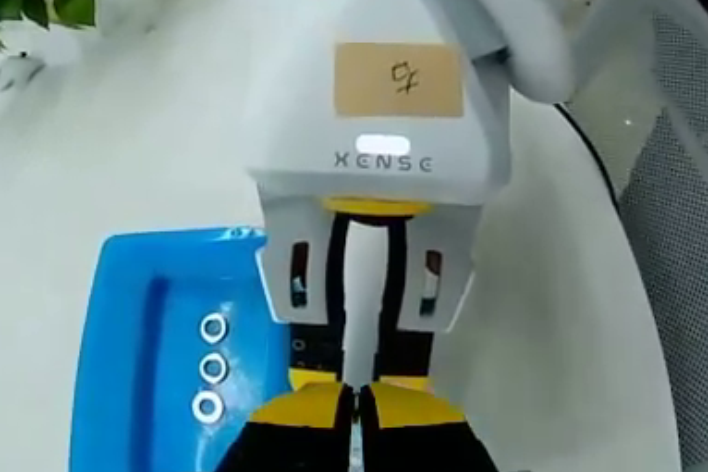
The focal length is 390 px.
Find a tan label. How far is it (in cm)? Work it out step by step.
Location: (379, 80)
Edge pixels: (335, 79), (463, 79)
Apparent size = 463 - 335 = 128 px
Physical size ~ 2.6 cm
Depth = focal length * physical size / apparent size = 390 * 2.6 / 128 = 7.9 cm
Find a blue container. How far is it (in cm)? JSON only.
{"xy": [137, 435], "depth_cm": 18.4}
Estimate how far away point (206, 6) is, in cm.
48.1
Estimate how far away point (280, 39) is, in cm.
8.1
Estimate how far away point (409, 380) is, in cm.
15.3
